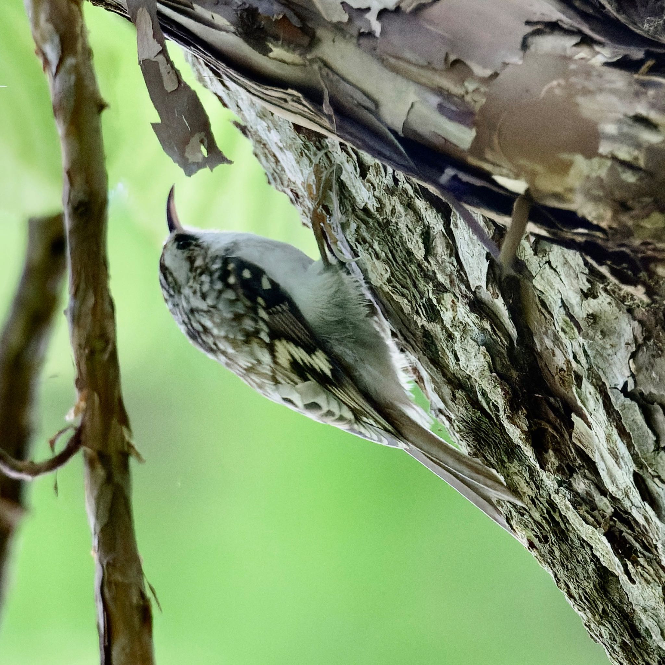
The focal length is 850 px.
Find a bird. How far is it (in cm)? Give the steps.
Position in the image: (306, 344)
Edge pixels: (168, 225), (521, 504)
Size in pixels = sqrt((521 - 168)**2 + (504 - 225)**2) = 450 px
Real size ~ 12.0 cm
Depth = focal length * real size / size in pixels = 850 * 12.0 / 450 = 22.7 cm
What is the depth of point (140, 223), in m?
0.272
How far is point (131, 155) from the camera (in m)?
0.256
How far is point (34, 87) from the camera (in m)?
0.246
